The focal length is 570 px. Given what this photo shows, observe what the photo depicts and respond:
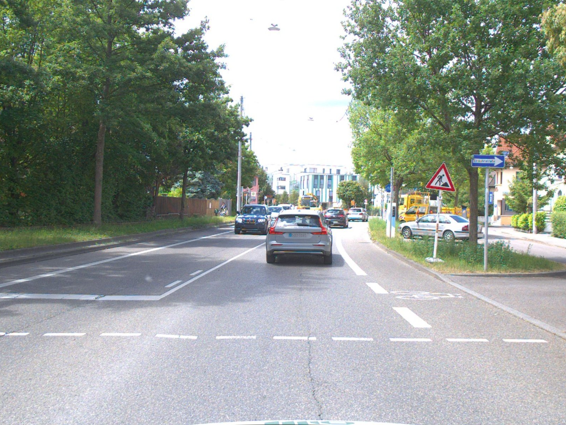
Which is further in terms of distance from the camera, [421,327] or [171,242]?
[171,242]

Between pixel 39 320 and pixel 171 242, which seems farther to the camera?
pixel 171 242

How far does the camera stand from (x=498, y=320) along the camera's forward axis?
8088 mm

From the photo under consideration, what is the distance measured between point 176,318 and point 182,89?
18802 mm

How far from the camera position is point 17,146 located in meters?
24.4

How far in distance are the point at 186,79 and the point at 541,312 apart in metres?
18.4

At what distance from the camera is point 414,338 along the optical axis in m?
6.99

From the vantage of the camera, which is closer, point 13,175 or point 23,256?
point 23,256

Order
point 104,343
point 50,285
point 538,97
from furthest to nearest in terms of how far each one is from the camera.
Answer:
1. point 538,97
2. point 50,285
3. point 104,343

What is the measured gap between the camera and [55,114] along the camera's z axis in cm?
2804

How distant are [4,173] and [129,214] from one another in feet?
39.3

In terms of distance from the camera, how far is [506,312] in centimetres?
874

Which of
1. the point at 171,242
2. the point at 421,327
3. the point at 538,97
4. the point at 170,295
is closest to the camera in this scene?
the point at 421,327

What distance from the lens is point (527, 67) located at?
14002 mm

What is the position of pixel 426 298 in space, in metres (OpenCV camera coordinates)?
(2.55, 1.46, 10.17)

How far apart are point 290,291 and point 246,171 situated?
5623 centimetres

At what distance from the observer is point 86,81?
24164 millimetres

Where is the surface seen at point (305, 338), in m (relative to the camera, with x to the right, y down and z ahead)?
(0.27, 1.46, 6.97)

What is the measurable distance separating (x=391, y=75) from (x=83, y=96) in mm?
15073

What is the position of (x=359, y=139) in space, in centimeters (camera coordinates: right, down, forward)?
(554, -506, 4144)

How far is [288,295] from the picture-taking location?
33.2 feet

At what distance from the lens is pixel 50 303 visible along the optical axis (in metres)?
8.98

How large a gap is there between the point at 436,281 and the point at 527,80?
5.50 metres
